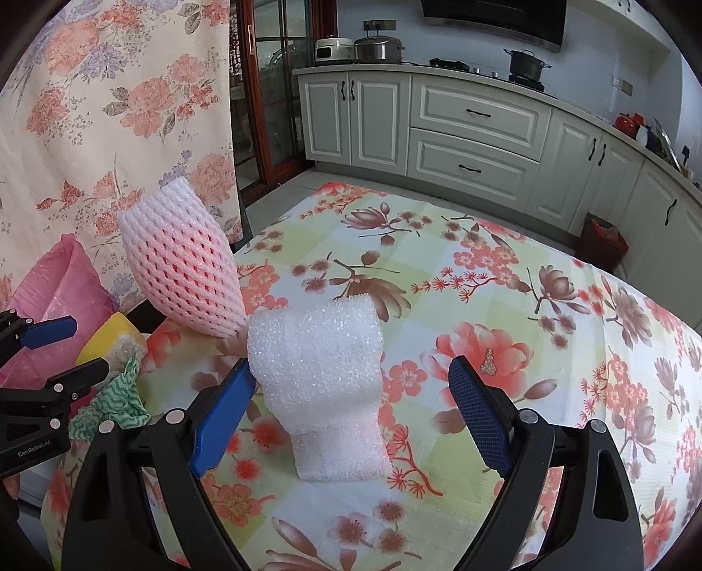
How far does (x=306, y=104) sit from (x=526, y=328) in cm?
182.8

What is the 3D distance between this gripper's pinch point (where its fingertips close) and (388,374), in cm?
5.2

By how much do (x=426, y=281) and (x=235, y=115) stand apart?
1.807 m

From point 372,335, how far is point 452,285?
14.6cm

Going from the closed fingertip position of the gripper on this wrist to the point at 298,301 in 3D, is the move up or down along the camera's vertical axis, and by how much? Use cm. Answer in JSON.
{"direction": "up", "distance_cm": 2.8}

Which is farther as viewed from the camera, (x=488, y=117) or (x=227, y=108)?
(x=488, y=117)

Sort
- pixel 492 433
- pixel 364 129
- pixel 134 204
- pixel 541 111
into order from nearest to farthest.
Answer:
pixel 492 433 → pixel 134 204 → pixel 541 111 → pixel 364 129

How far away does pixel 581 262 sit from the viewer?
9.37 inches

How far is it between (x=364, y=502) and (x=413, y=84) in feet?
5.140

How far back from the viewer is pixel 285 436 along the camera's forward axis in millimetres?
145

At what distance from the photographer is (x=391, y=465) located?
0.126m

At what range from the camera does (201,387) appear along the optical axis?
6.54 inches

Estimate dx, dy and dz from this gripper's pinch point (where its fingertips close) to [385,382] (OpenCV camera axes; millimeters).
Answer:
(21, 23, 39)

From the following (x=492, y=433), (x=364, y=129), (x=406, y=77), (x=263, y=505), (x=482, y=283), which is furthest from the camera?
(x=364, y=129)

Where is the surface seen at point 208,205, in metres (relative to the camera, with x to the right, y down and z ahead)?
(-0.306, -0.180, 0.499)

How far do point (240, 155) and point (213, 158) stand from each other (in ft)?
4.651

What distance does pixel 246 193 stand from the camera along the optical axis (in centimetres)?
160.4

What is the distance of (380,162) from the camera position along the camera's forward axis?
60.16 inches

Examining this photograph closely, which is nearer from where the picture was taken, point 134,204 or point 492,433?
point 492,433

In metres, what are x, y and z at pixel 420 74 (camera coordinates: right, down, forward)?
(0.350, -1.100, 1.027)

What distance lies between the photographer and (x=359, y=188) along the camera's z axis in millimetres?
345

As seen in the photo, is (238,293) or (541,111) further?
(541,111)

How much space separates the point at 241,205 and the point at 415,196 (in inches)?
45.97

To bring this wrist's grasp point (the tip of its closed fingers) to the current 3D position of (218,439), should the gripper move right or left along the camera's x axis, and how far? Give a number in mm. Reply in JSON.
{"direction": "left", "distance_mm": 45}

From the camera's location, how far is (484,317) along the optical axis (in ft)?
0.651

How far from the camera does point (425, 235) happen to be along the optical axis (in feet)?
0.889

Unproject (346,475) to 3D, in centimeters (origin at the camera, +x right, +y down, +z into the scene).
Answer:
(-0.3, 10.2, 12.5)
